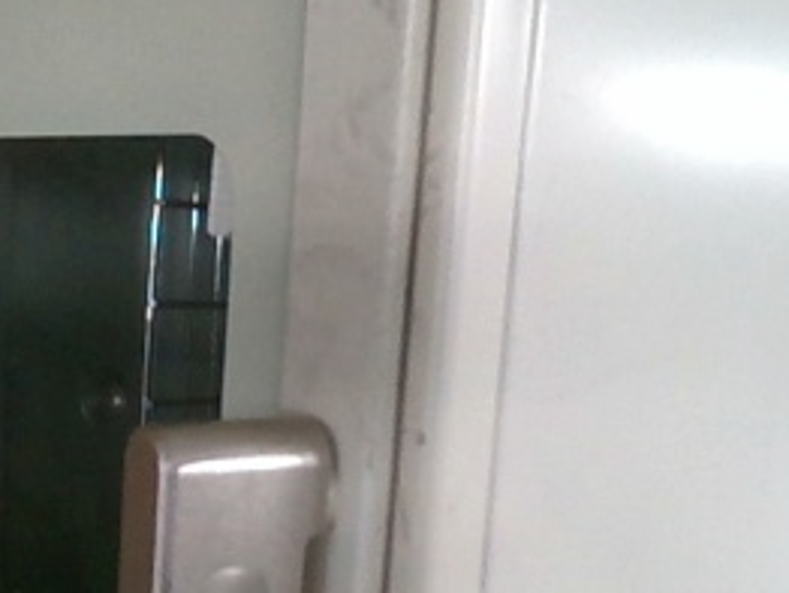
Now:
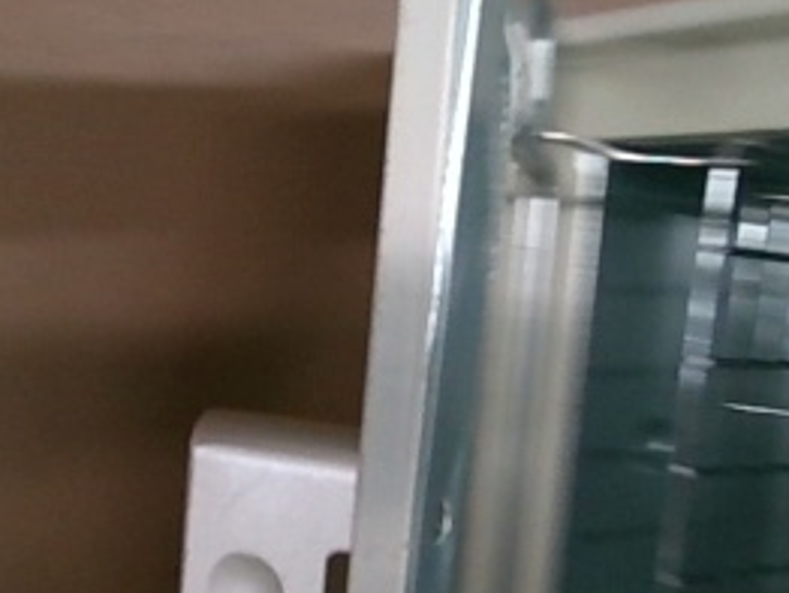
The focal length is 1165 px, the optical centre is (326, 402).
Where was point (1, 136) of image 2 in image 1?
out of view
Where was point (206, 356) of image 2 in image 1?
out of view
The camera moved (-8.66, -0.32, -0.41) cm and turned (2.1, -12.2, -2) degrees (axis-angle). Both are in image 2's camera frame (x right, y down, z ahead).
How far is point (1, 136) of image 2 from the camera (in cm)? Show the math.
In image 1: out of view, so can't triangulate
Depth ≈ 25.4 cm
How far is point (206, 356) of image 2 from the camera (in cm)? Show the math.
In image 1: out of view, so can't triangulate
Depth ≈ 28.9 cm
